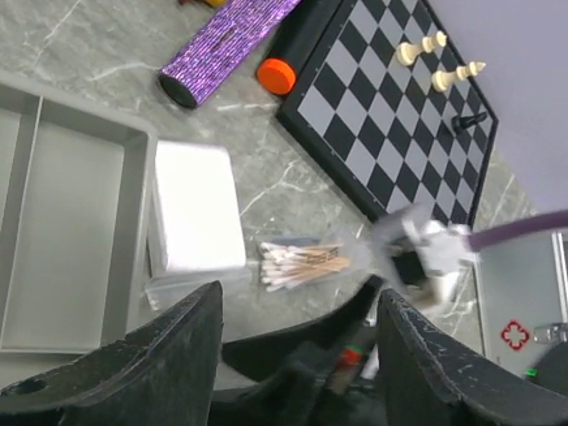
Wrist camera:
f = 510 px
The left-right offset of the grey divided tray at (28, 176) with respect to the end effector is 17cm to the left.
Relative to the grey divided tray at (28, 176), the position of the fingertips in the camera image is lower.
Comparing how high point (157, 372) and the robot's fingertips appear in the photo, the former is lower.
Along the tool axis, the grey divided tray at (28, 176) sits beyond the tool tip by 14cm.
